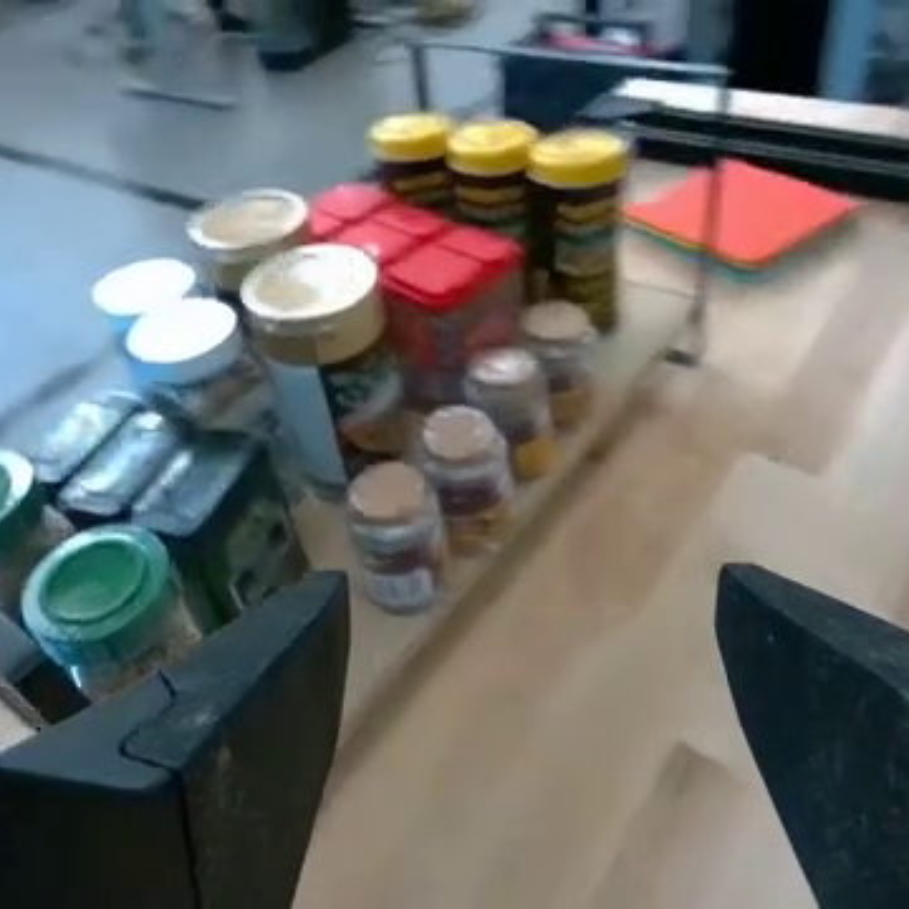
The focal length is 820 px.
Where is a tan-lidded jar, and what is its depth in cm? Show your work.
Pixel: (559, 332)
Edges: (548, 302), (587, 412)
Apparent size = √((587 − 548)² + (412 − 302)²) = 117 px
Actual size ≈ 5.9 cm
Distance = focal length × actual size ÷ apparent size = 820 × 5.9 ÷ 117 = 41.4 cm
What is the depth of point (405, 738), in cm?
36.1
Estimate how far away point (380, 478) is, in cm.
33.1
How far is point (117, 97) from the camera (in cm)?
370.5
